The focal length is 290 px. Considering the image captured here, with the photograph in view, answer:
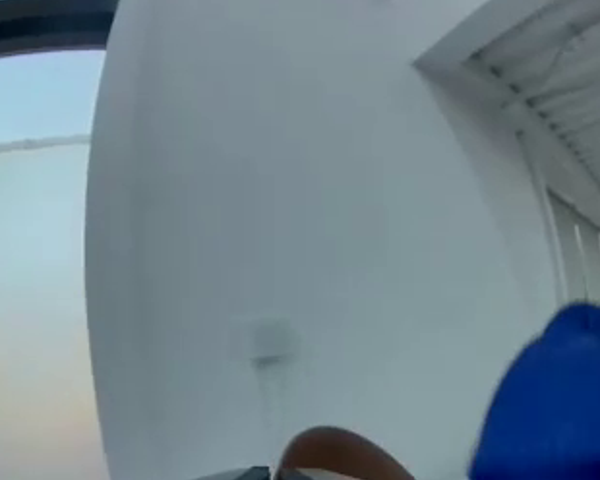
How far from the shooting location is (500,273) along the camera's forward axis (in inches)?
45.71

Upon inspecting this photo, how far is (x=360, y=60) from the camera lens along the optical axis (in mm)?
1109

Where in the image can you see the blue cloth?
(587, 411)

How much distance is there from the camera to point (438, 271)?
37.06 inches

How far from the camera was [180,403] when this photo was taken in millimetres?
481

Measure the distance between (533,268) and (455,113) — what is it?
34.10 inches

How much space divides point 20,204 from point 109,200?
51.2 cm

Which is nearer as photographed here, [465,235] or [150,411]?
[150,411]

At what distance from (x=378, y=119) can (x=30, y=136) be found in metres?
1.188

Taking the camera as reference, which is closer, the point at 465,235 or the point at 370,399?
the point at 370,399

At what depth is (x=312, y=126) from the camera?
0.865 m

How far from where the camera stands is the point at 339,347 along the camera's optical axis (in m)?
0.685

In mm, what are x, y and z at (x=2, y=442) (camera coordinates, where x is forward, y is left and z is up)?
(453, 867, -522)

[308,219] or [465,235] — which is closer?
[308,219]

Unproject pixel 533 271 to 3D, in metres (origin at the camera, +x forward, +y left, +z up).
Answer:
(1.367, -1.231, -0.096)

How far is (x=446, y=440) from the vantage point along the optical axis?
0.751 meters

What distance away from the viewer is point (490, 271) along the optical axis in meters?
1.118

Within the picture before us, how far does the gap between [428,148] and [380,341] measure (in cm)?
78.1
